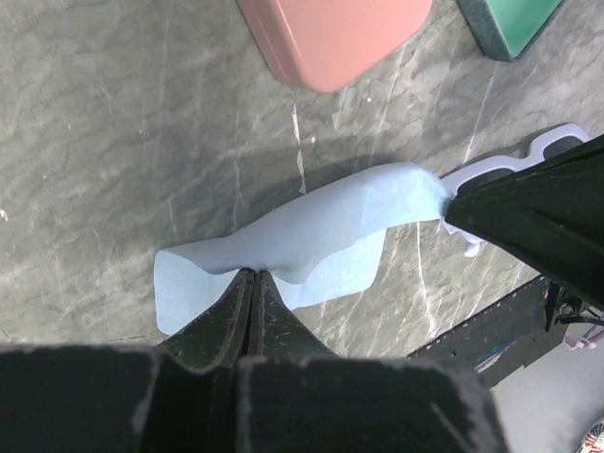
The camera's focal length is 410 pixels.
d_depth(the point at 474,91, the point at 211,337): 16.2 cm
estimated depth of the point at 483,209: 19.1 cm
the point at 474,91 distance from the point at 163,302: 20.9 cm
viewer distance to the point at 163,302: 18.3 cm
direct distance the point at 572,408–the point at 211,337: 72.0 cm
